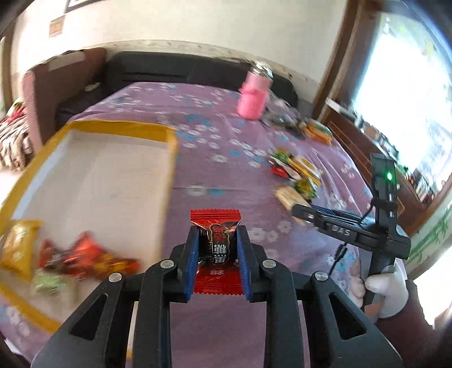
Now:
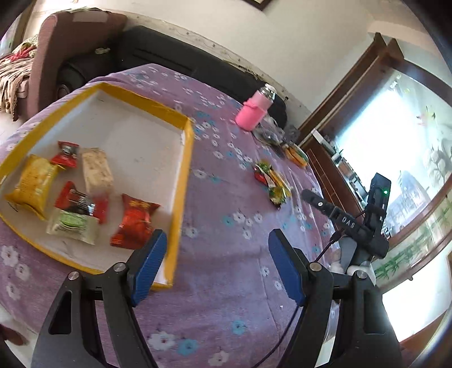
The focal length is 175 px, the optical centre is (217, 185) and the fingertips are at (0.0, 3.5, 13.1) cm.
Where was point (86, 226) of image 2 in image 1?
[63, 285]
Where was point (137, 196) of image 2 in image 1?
[116, 239]
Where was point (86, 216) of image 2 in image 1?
[62, 275]
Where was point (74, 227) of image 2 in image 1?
[51, 289]
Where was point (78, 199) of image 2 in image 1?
[52, 257]
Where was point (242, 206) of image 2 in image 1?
[259, 218]
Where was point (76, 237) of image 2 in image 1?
[58, 297]
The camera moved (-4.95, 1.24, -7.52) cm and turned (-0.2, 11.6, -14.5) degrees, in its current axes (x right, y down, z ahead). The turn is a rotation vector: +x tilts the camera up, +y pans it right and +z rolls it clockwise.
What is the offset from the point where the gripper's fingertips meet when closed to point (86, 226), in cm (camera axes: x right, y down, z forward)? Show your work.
Match in image 1: (63, 285)
Lens distortion: too large to triangulate
Depth ≈ 13.6 cm
Right of the camera ≈ -13.3 cm
Down from the camera ≈ 4.0 cm
Offset = (right, down, depth) − fingertips = (-13.3, 4.0, 13.6) − (0.0, 3.5, 13.1) = (-13.3, 0.5, 0.5) cm
If I closed now, would that point be between the fingertips? no
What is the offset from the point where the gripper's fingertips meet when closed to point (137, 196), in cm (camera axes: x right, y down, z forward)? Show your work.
Match in image 1: (116, 239)
Lens distortion: too large to triangulate
Depth ≈ 21.3 cm
Right of the camera ≈ -10.5 cm
Down from the camera ≈ 1.4 cm
Offset = (right, down, depth) − fingertips = (-10.5, 1.4, 21.3) − (0.0, 3.5, 13.1) = (-10.5, -2.1, 8.2) cm
If I closed now, would that point be between the fingertips? no
